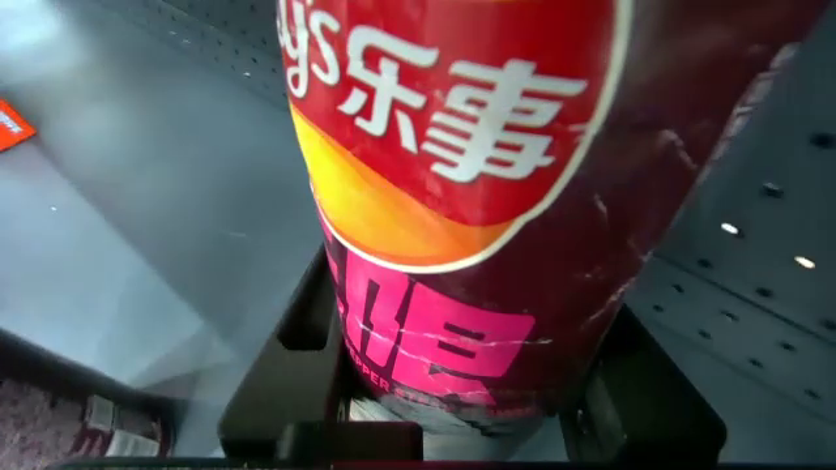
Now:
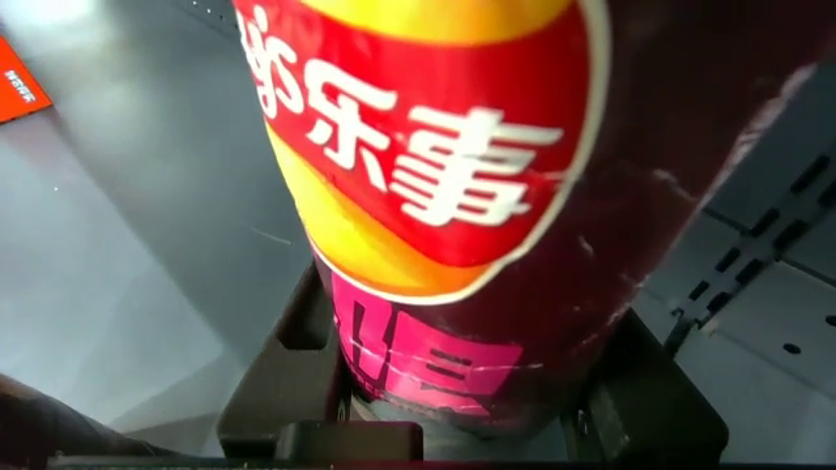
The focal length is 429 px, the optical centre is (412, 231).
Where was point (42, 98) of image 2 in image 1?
[27, 128]
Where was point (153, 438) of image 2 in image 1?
[159, 390]
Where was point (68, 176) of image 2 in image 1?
[61, 196]
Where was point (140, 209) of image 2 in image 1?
[126, 219]
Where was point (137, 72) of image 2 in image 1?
[107, 94]
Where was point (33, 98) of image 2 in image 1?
[19, 129]
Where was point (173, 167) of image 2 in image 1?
[148, 180]
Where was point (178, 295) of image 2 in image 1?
[165, 285]
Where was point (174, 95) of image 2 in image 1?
[142, 114]
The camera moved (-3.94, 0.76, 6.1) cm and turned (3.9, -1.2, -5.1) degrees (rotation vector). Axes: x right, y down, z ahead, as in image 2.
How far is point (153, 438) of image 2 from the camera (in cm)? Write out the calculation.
Same point in image 1: (159, 390)
Lens distortion: small
With the camera's turn undone = (159, 390) rotated by (-3.9, 1.2, 5.1) degrees = (150, 398)
Parallax in y = 398 - 438 = -40 px
Pixels from centre = 398 - 231 = 167 px
Depth = (focal length * move down - pixels from centre * move ahead) / parallax = (429 * 0.76 - 167 * 6.1) / (-40) = (326.04 - 1018.7) / (-40) = -692.66 / (-40) = 17.3 cm
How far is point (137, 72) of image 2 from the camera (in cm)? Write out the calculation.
Same point in image 1: (107, 94)
Lens distortion: small
With the camera's turn undone = (107, 94) rotated by (-3.9, 1.2, 5.1) degrees = (138, 102)
Parallax in y = 102 - 72 = 30 px
Pixels from centre = 102 - 231 = -129 px
Depth = (focal length * move down - pixels from centre * move ahead) / parallax = (429 * 0.76 - (-129) * 6.1) / 30 = (326.04 - (-786.9)) / 30 = 1112.94 / 30 = 37.1 cm
